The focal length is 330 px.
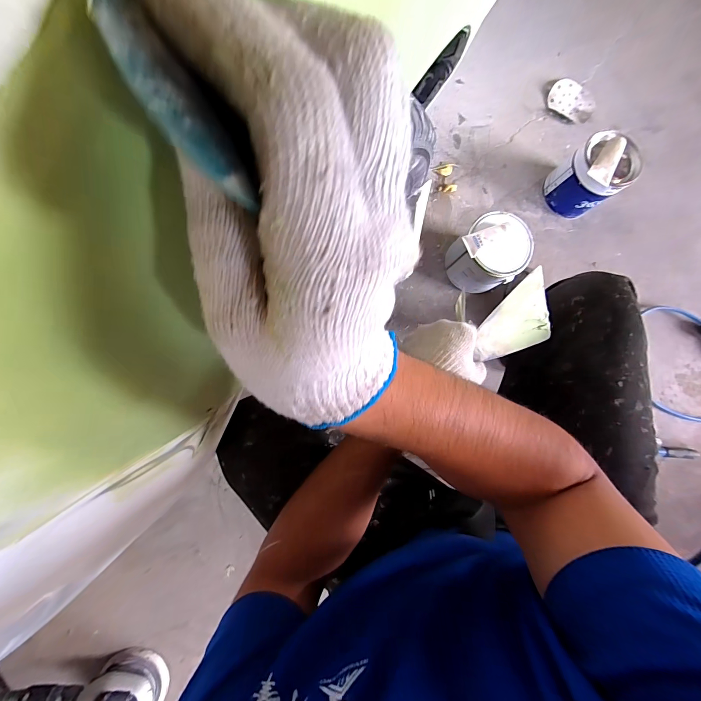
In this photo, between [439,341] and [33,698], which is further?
[33,698]

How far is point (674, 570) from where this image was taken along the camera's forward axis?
0.18 m

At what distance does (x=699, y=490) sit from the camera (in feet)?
2.94

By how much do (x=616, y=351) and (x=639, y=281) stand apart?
0.73 metres

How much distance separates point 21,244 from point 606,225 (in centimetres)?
125.3

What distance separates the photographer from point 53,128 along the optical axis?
0.08 m

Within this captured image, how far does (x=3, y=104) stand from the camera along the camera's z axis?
72 millimetres

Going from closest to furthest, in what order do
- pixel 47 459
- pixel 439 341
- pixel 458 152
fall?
pixel 47 459, pixel 439 341, pixel 458 152

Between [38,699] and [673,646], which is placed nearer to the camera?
[673,646]

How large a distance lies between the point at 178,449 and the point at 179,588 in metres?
0.71

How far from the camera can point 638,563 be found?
0.599ft

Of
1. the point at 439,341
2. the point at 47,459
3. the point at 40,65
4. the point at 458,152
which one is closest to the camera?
the point at 40,65

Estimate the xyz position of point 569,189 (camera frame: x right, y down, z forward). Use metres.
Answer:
(0.578, -0.423, 0.866)

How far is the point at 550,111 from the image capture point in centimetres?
98.3

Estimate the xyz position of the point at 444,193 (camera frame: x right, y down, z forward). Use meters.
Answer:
(0.254, -0.425, 0.890)

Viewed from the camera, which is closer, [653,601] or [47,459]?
[47,459]

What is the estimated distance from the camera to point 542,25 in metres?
1.00

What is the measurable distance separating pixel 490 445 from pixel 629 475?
11.89 inches

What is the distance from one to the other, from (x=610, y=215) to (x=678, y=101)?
419mm

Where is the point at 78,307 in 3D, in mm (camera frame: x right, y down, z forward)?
(-95, -15, 114)

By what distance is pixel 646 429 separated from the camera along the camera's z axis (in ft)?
1.24

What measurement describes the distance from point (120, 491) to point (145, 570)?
0.71m

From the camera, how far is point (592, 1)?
1037 millimetres
